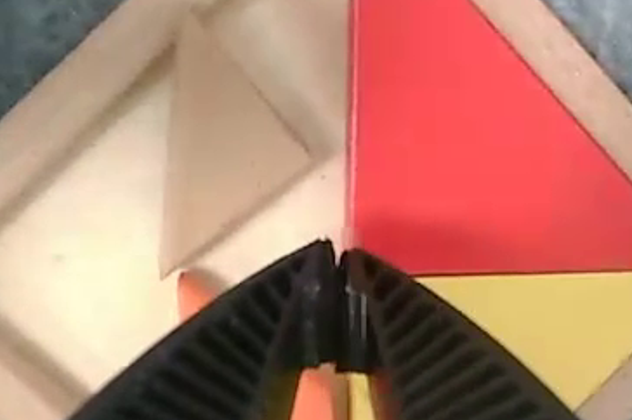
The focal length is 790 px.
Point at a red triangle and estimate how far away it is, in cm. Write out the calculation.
Location: (476, 177)
Opposite edges: (349, 231), (532, 69)
Apparent size = sqrt((532 - 349)^2 + (231 - 69)^2) = 244 px
Real size ≈ 4.4 cm
Distance from the camera = focal length * real size / apparent size = 790 * 4.4 / 244 = 14.2 cm
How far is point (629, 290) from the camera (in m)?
0.148
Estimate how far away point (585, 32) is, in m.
0.148
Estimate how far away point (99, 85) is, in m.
0.134
